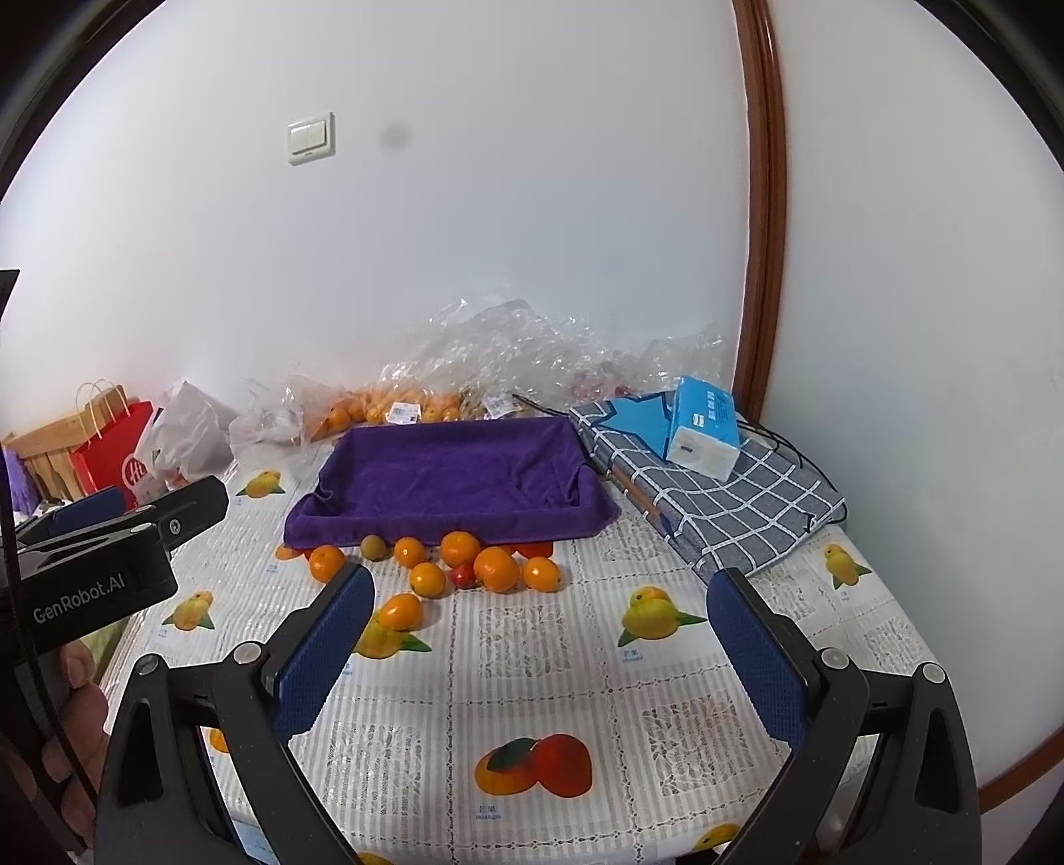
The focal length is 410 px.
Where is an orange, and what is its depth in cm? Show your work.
Pixel: (497, 569)
Endpoints: (482, 551), (511, 588)
Size in pixels = sqrt((511 - 482)^2 + (588 - 551)^2) = 47 px
Real size: about 4.4 cm
Distance = focal length * real size / size in pixels = 410 * 4.4 / 47 = 38.4 cm
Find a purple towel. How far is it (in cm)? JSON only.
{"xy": [507, 482], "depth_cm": 51.1}
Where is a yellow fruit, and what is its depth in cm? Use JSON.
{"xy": [400, 614], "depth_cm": 32.4}
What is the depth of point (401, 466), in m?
0.550
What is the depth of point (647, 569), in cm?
39.6
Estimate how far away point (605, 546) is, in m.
0.425
